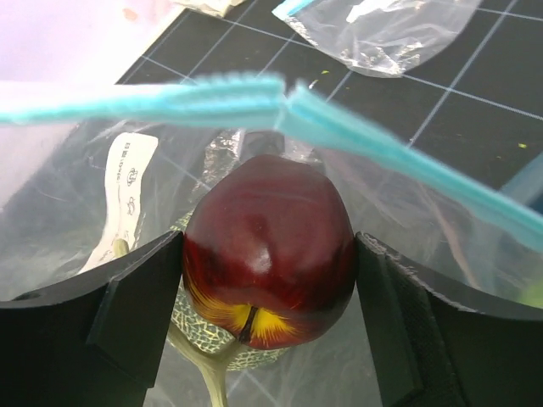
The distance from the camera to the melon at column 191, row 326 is 7.4 in.
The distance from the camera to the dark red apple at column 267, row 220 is 4.6 in.
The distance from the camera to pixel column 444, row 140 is 12.0 in.
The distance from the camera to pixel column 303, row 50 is 16.1 in.
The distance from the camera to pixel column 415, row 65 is 13.2 in.
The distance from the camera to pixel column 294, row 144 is 13.8 in.
